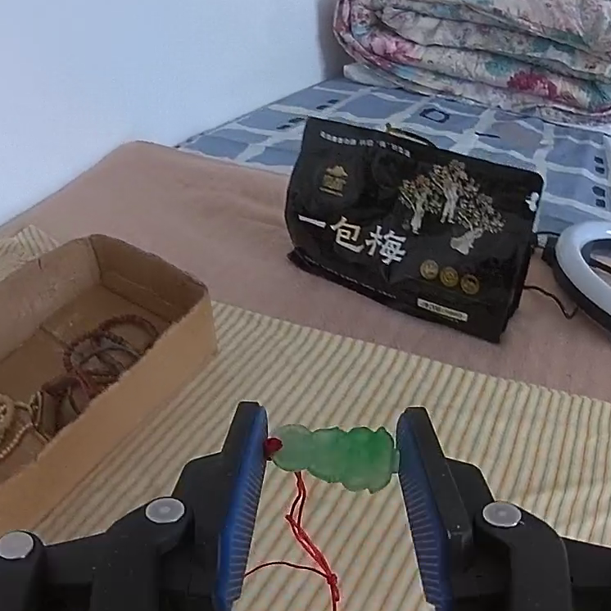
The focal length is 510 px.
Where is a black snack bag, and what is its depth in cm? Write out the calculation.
Location: (423, 228)
Edges: (385, 303), (432, 144)
Size in the image = sqrt((432 - 385)^2 + (303 - 144)^2) = 166 px
True size ≈ 15.1 cm
Depth = focal length * true size / size in the image = 510 * 15.1 / 166 = 46.4 cm
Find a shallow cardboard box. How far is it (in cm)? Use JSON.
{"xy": [4, 343], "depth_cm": 38.7}
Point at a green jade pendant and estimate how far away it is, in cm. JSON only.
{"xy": [359, 458], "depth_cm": 11.7}
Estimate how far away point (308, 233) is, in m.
0.49
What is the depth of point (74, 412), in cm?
34.5
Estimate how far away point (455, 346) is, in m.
0.43
